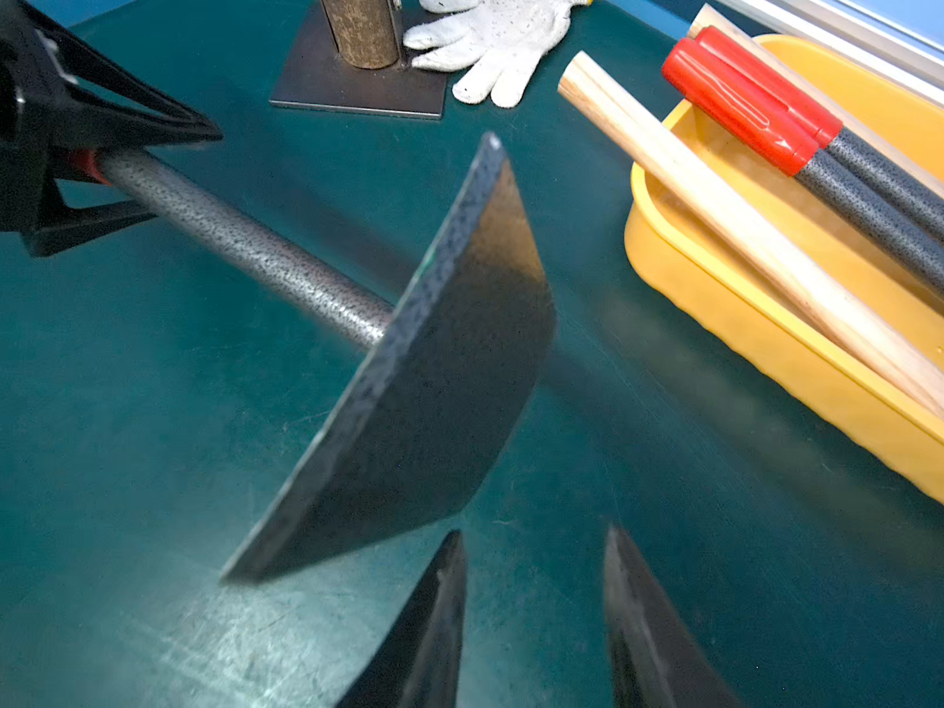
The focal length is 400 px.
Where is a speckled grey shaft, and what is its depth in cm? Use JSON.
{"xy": [301, 278], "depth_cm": 16.1}
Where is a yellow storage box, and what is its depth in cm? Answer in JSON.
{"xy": [714, 286], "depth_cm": 23.3}
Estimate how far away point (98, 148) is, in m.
0.174
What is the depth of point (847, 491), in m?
0.254
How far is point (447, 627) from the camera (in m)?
0.074
